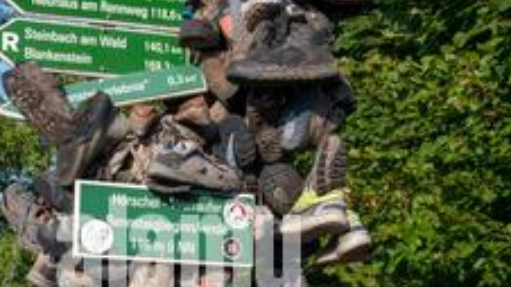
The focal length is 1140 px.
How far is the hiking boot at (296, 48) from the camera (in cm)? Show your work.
Edge pixels: (228, 69), (333, 49)
Real size ≈ 35.6 cm
Size in the image = √((333 − 228)² + (69 − 49)²) = 107 px
Depth = focal length × real size ÷ size in the image = 1140 × 35.6 ÷ 107 = 379.3 cm
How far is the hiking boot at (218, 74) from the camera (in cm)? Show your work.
Edge pixels: (210, 54), (226, 103)
Real size ≈ 18.3 cm
Size in the image = √((226 − 210)² + (103 − 54)²) = 52 px
Depth = focal length × real size ÷ size in the image = 1140 × 18.3 ÷ 52 = 401.2 cm
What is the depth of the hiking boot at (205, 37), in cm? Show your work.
Edge pixels: (179, 37), (224, 38)
Real size ≈ 15.7 cm
Size in the image = √((224 − 179)² + (38 − 37)²) = 45 px
Depth = focal length × real size ÷ size in the image = 1140 × 15.7 ÷ 45 = 397.7 cm
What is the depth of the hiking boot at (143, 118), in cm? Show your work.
Edge pixels: (127, 112), (163, 112)
Real size ≈ 12.4 cm
Size in the image = 163 − 127 = 36 px
Depth = focal length × real size ÷ size in the image = 1140 × 12.4 ÷ 36 = 392.7 cm
